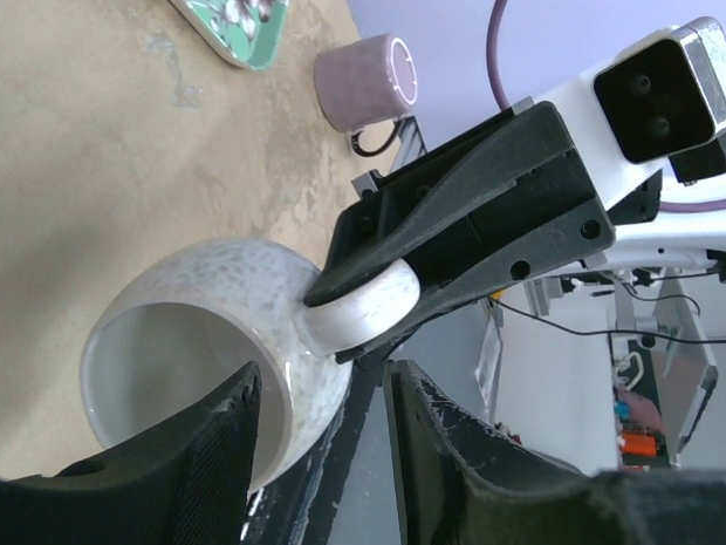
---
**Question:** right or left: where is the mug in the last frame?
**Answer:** left

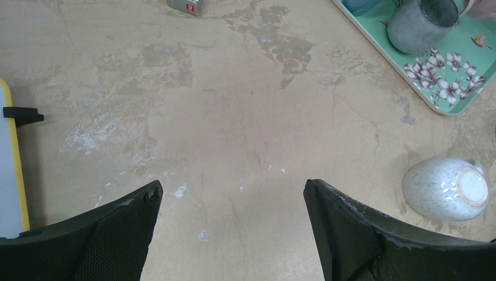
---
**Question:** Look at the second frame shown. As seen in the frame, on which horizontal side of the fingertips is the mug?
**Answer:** right

